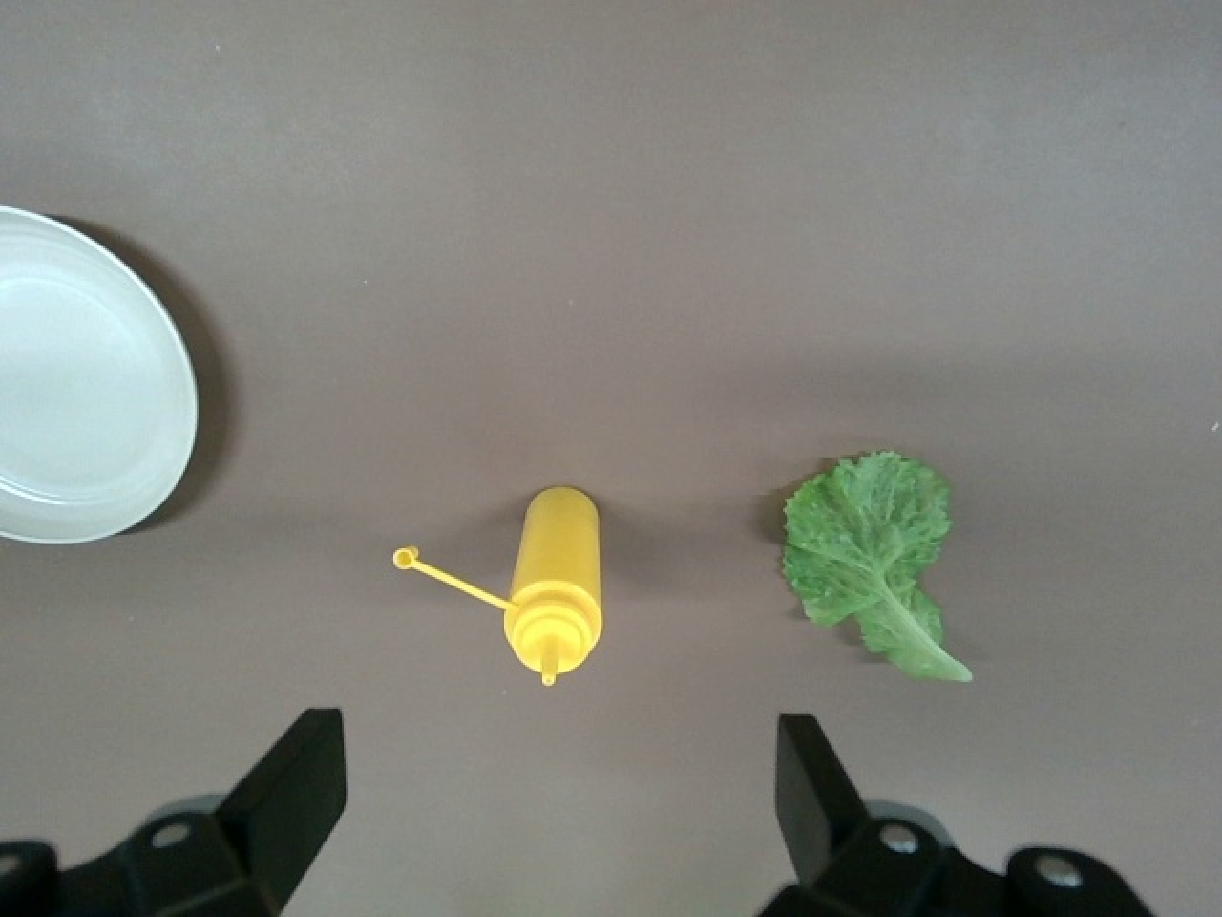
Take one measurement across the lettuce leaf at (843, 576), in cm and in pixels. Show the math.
True size ≈ 9.6 cm
Edge pixels: (789, 583), (931, 565)
Size in pixels = √((931 - 789)² + (583 - 565)²) = 143 px
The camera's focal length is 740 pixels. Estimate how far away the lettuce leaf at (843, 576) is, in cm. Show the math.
Depth = focal length · true size / size in pixels = 740 · 9.6 / 143 = 49.7 cm
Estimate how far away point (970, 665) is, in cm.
52.9
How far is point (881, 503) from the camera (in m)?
0.47
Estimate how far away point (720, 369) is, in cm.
45.8
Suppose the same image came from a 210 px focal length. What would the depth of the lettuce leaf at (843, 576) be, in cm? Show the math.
Depth = focal length · true size / size in pixels = 210 · 9.6 / 143 = 14.1 cm
